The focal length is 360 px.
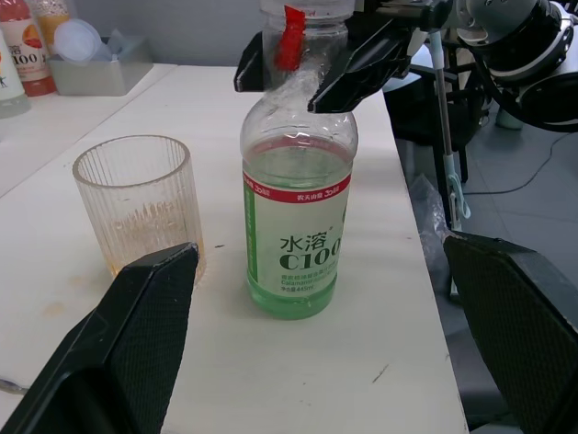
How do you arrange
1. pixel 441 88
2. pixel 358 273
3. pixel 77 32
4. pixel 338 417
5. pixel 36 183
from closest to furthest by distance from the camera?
pixel 338 417
pixel 358 273
pixel 36 183
pixel 77 32
pixel 441 88

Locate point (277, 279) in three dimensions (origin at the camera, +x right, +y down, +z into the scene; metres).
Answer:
(-0.007, 0.039, 0.224)

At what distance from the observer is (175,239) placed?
228 millimetres

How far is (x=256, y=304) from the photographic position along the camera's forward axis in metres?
0.248

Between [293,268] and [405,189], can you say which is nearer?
[293,268]

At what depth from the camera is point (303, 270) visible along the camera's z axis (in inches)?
8.62

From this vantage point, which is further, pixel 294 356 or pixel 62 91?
pixel 62 91

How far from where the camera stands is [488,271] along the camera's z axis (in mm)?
79

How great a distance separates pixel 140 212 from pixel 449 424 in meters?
0.204

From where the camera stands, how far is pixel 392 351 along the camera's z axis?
0.226 m

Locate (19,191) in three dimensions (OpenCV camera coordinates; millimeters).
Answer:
(-268, -25, 354)

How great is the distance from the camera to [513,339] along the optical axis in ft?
0.233

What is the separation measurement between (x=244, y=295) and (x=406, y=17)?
0.648ft

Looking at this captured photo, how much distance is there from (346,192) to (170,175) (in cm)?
10.1

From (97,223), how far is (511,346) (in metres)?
0.214

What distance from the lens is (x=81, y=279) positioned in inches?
10.47

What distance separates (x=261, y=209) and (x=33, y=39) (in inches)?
21.70

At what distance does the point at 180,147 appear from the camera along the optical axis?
0.779 feet

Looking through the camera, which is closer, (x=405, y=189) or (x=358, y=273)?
(x=358, y=273)

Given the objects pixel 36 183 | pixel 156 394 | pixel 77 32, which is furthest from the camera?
pixel 77 32

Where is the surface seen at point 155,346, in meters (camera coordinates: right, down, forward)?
(-0.026, 0.025, 0.071)

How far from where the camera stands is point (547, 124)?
28.9cm

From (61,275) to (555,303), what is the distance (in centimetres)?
30.1
